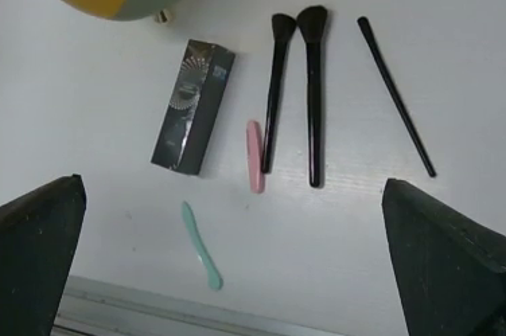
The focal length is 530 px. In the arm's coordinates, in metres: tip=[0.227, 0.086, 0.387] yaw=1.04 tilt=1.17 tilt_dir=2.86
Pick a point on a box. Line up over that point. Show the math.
Box: pixel (205, 69)
Spot straight below the gripper: (457, 230)
Gap right in the image ~ -0.239 m
Gap up in the image ~ 0.173 m
Image right, in the arm's axes = (cos(yaw), sin(yaw)) = (cos(1.04), sin(1.04)) = (0.506, 0.862)
Image up, in the arm's axes = (-sin(yaw), cos(yaw)) = (-0.862, 0.506)
Move = gap right * image right + gap up * image up = -0.239 * (0.506, 0.862) + 0.173 * (-0.862, 0.506) = (-0.270, -0.118) m
Target = tip + move = (0.227, 0.086) + (-0.270, -0.118) = (-0.043, -0.032) m
Distance to move = sqrt((-0.270)**2 + (-0.118)**2) = 0.295 m
Lined up before the move (within 0.02 m)? 0.295 >= 0.02, so no
